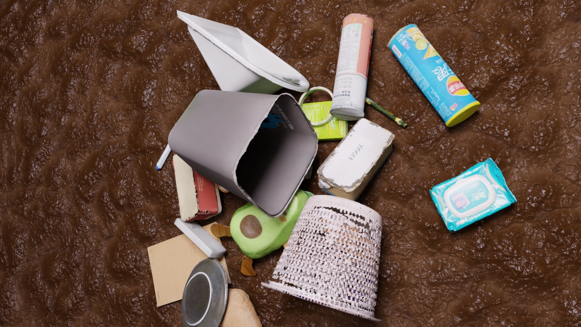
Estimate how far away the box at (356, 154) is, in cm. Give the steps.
Edges: (380, 126), (329, 194)
Real size across the line of sight ≈ 16.9 cm
Size in pixels = √((380 − 329)² + (194 − 126)²) = 85 px
Focal length ≈ 420 px
Depth = focal length × real size ÷ size in pixels = 420 × 16.9 ÷ 85 = 83.5 cm
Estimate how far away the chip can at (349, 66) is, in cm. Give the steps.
Edges: (358, 13), (346, 120)
Real size across the line of sight ≈ 22.4 cm
Size in pixels = √((358 − 346)² + (120 − 13)²) = 108 px
Depth = focal length × real size ÷ size in pixels = 420 × 22.4 ÷ 108 = 87.1 cm
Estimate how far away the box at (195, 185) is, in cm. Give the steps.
Edges: (177, 155), (187, 221)
Real size across the line of sight ≈ 15.9 cm
Size in pixels = √((187 − 177)² + (221 − 155)²) = 67 px
Depth = focal length × real size ÷ size in pixels = 420 × 15.9 ÷ 67 = 99.7 cm
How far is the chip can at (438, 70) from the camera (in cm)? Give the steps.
Edges: (395, 32), (466, 118)
Real size across the line of sight ≈ 22.0 cm
Size in pixels = √((466 − 395)² + (118 − 32)²) = 112 px
Depth = focal length × real size ÷ size in pixels = 420 × 22.0 ÷ 112 = 82.5 cm
